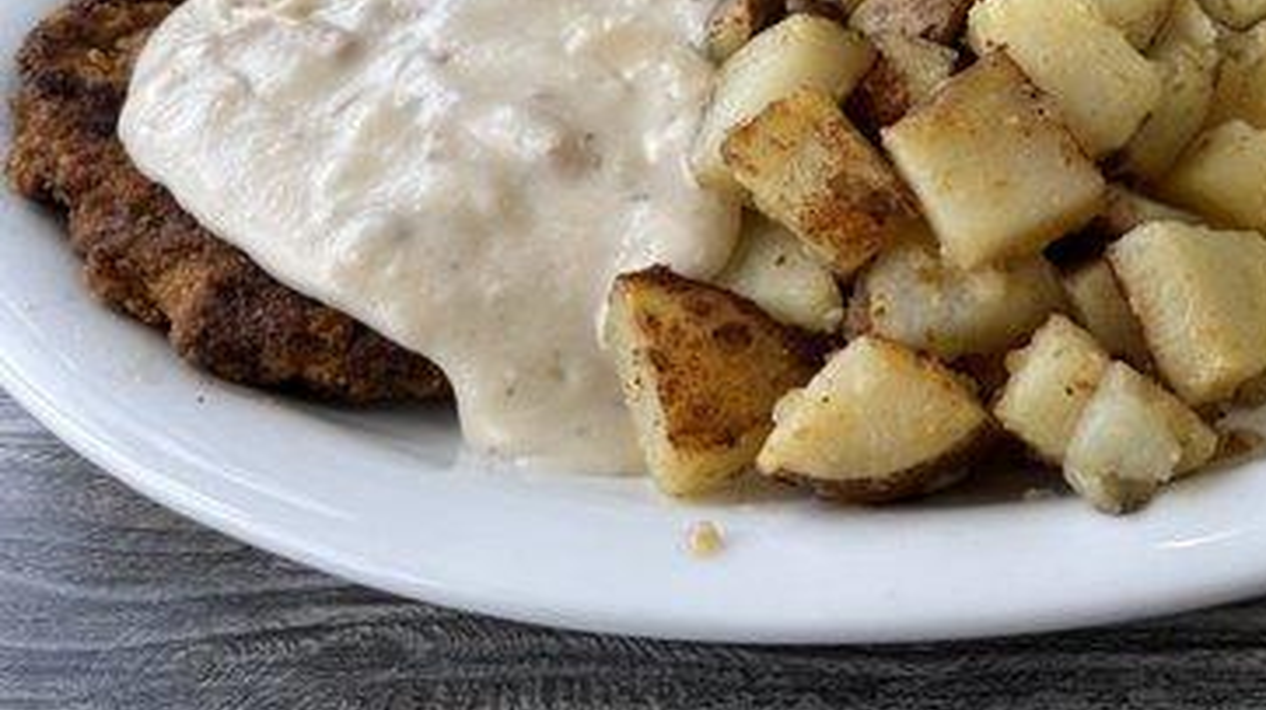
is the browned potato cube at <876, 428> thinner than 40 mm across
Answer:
yes
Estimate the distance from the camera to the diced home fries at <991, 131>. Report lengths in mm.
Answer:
439 mm
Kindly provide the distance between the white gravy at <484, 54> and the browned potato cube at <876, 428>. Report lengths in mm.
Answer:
109 mm
